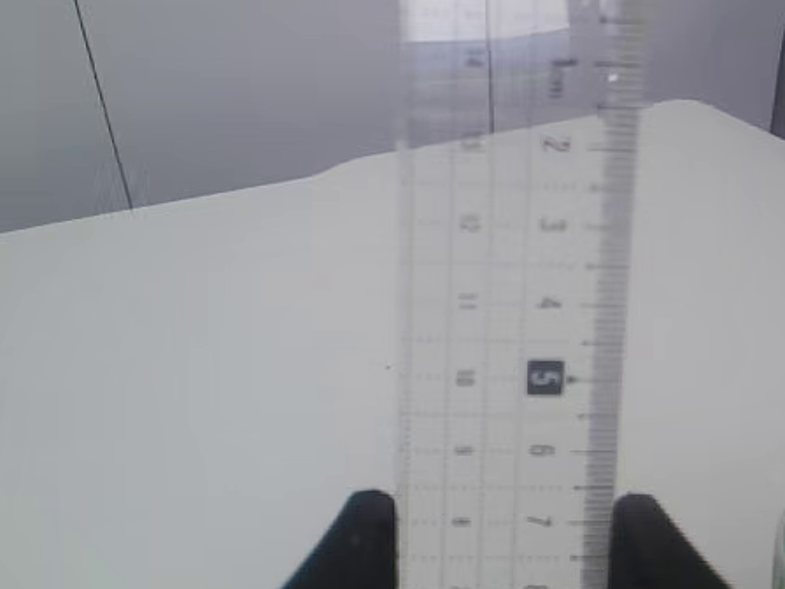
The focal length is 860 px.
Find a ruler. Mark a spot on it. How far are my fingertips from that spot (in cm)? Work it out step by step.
Where the fingertips would meet: pixel (504, 556), depth: about 12.0 cm
Ruler: pixel (523, 27), depth: about 10.1 cm
Ahead = object depth - fingertip depth = 10.1 - 12.0 = -1.9 cm
Right of the fingertips: about 0.2 cm
Down from the fingertips: about -6.7 cm
Total distance = sqrt(ahead^2 + right^2 + down^2) = sqrt((-1.9)^2 + 0.2^2 + (-6.7)^2) = 7.0 cm
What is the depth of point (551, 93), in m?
0.103
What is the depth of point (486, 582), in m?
0.113
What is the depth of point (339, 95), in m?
0.904
